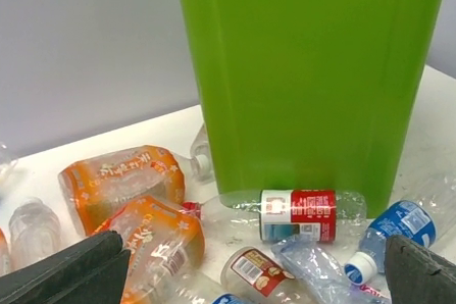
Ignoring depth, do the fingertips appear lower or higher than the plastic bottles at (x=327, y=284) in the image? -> higher
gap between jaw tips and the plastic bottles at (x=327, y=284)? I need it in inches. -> 13.3 inches
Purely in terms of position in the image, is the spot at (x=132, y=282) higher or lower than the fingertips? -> lower
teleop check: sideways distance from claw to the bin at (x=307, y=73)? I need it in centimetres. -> right: 4.3 centimetres
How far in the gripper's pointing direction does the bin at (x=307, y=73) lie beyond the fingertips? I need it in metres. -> 0.302 metres
